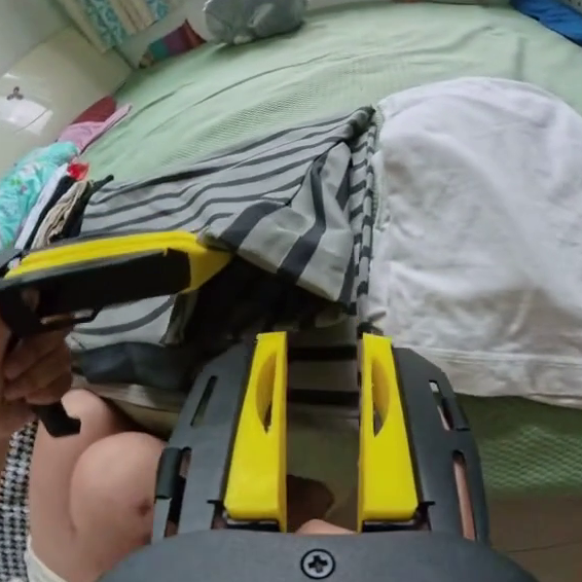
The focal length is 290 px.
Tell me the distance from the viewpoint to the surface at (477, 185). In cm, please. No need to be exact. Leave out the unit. 18
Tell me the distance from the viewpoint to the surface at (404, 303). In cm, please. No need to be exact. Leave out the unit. 19
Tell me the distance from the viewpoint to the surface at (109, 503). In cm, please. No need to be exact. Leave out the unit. 19
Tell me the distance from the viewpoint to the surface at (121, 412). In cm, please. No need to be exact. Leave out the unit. 33
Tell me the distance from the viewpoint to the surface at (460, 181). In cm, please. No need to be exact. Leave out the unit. 19
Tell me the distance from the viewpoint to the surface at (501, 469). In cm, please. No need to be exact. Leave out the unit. 15
